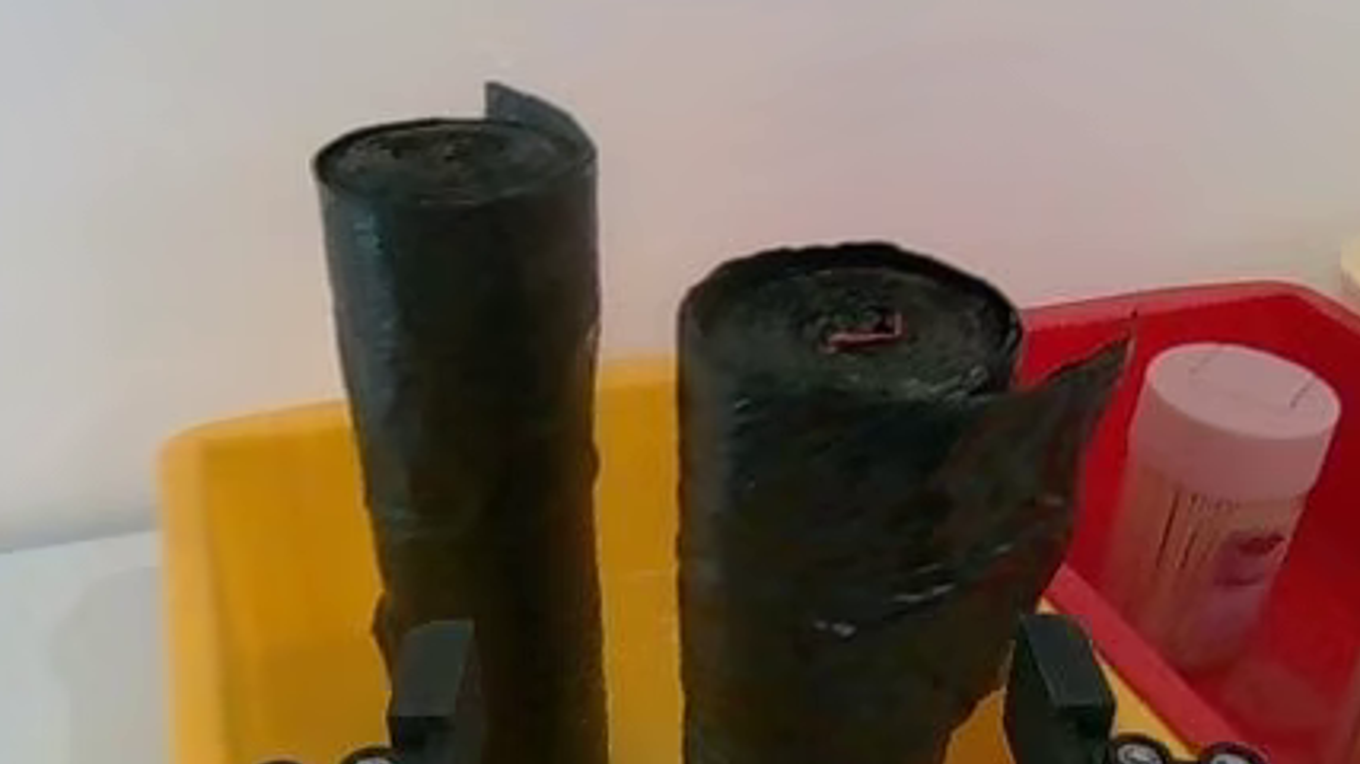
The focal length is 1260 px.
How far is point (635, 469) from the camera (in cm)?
36.1
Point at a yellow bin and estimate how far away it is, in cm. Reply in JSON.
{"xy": [265, 530], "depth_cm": 33.2}
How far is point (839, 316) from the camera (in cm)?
17.3
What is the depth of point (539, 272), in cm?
21.3
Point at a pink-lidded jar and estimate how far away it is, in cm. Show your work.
Position in the image: (1234, 424)
Opposite edges: (1124, 477), (1291, 533)
Span in pixels = sqrt((1291 - 1124)^2 + (533 - 477)^2) = 176 px
Real span: about 4.5 cm
Depth = focal length * real span / span in pixels = 1260 * 4.5 / 176 = 32.2 cm
